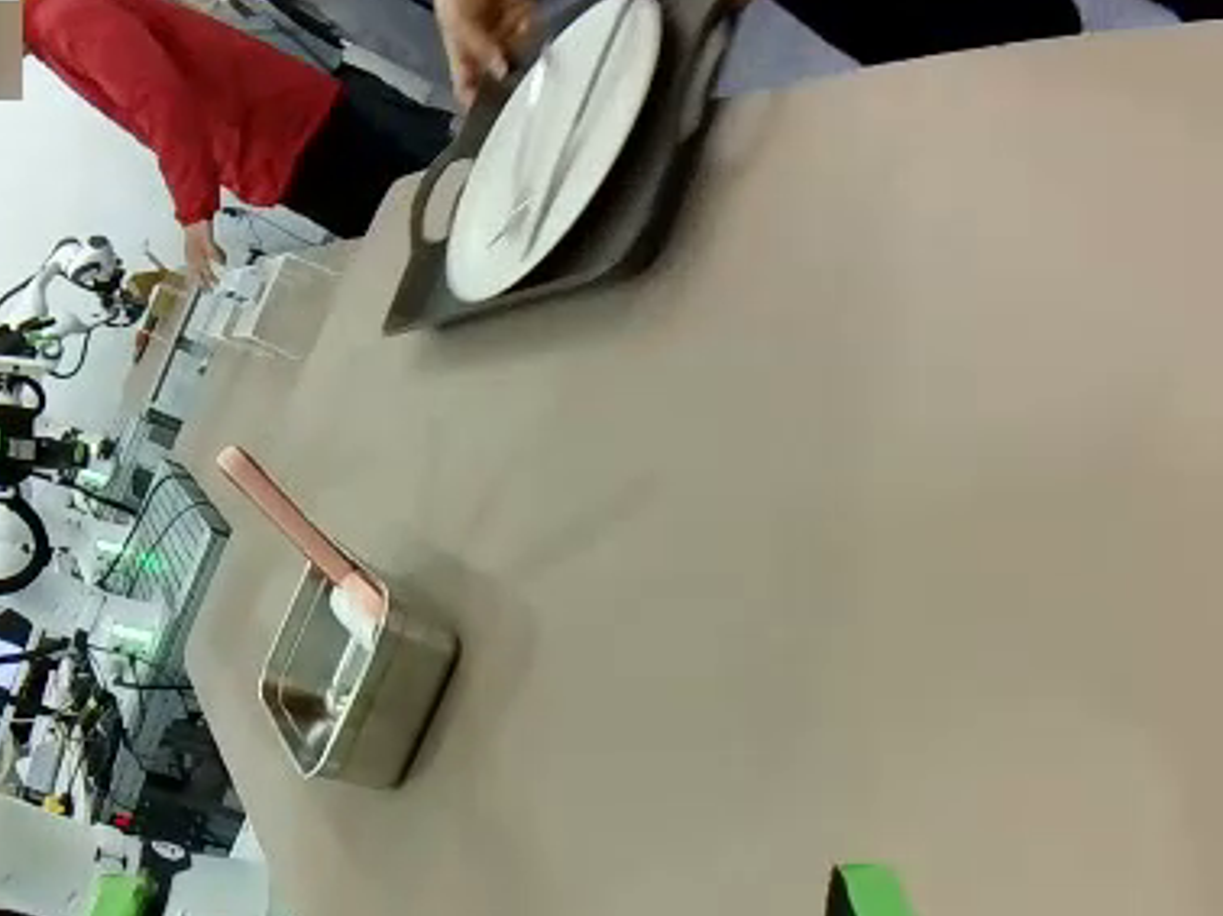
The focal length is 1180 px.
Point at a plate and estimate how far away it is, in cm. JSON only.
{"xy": [493, 247], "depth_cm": 85.1}
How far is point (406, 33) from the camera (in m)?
2.909
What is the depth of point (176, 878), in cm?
114.2
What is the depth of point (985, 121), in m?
0.451
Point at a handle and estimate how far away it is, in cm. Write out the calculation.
Location: (234, 461)
Endpoints: (222, 450), (348, 580)
Apparent size = sqrt((348 - 222)^2 + (580 - 450)^2) = 181 px
Real size: about 11.1 cm
Depth = focal length * real size / apparent size = 1180 * 11.1 / 181 = 72.4 cm
